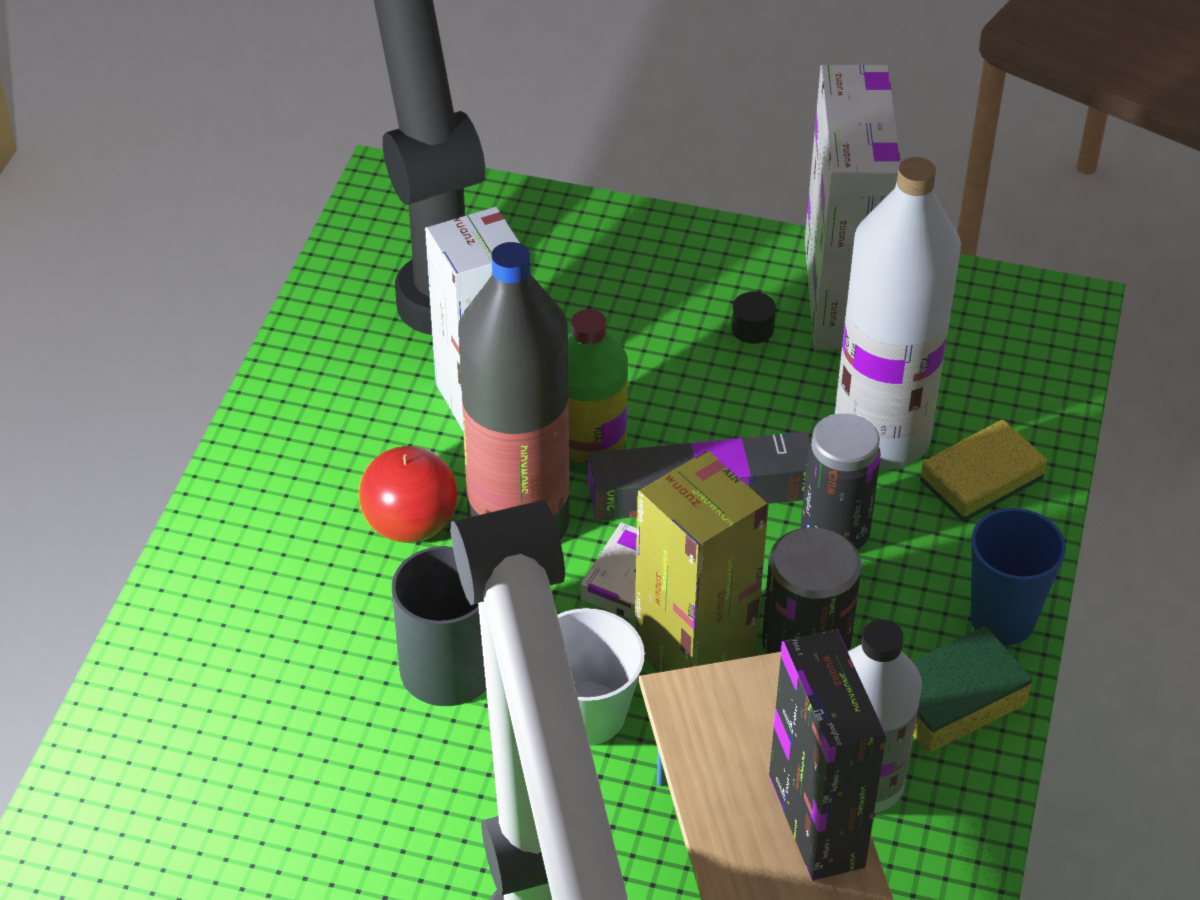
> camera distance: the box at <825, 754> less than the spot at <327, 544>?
Yes.
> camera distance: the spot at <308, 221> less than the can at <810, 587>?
No.
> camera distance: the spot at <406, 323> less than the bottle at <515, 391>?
No.
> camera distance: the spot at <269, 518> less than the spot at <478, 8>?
Yes.
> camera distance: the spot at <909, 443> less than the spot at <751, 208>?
Yes.
